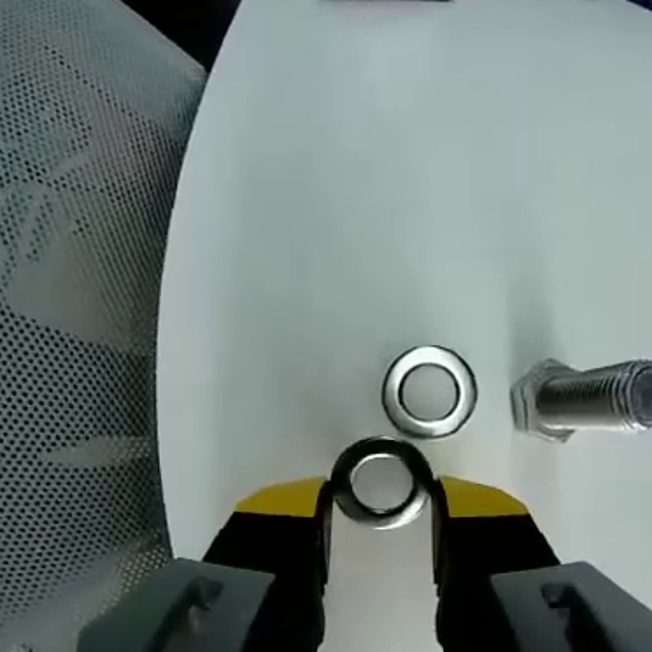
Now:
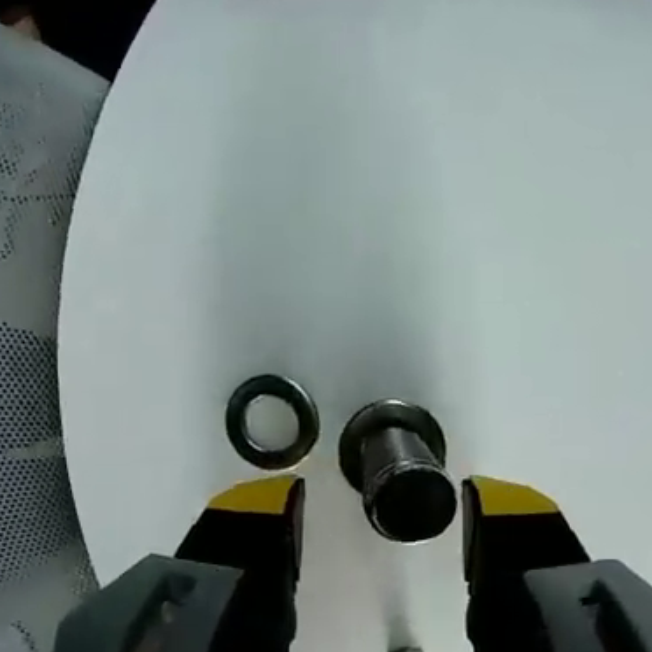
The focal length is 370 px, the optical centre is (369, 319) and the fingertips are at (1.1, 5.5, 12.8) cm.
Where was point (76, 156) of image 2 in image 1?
[169, 146]
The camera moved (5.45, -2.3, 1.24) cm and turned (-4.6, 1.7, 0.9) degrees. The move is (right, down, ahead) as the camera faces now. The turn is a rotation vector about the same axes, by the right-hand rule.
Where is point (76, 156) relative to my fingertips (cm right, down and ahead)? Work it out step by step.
Same point in image 1: (169, 146)
Lens distortion: too large to triangulate
Estimated depth ≈ 16.4 cm
Right of the camera ≈ -18.8 cm
Down from the camera ≈ -10.5 cm
Offset = (right, down, depth) − fingertips = (-18.8, -10.5, 16.4) − (1.1, 5.5, 12.8) = (-19.9, -16.0, 3.6) cm
Is that point where the fingertips would close? no
